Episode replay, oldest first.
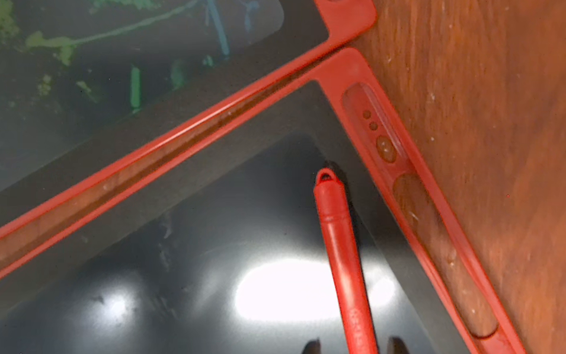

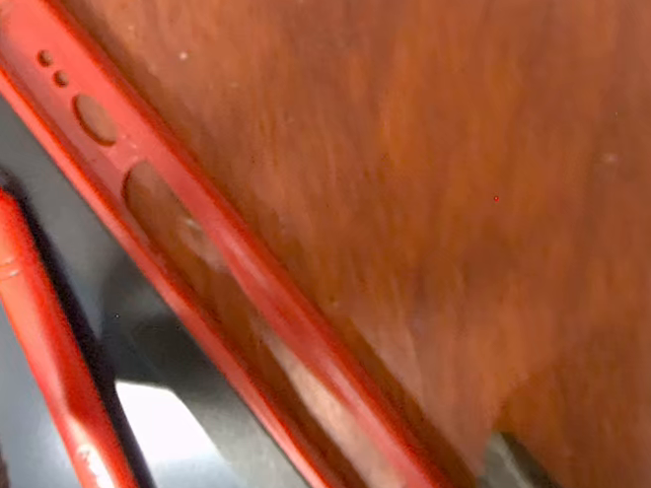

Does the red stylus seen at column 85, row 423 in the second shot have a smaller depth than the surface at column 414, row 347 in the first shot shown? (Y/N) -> Y
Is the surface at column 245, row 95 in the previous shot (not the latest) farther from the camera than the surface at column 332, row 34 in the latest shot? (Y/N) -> Y
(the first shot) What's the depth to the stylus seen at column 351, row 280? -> roughly 0.129 m
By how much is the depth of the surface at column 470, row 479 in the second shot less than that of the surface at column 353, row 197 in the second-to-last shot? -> 0.021 m
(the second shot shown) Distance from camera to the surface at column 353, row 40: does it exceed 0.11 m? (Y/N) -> N
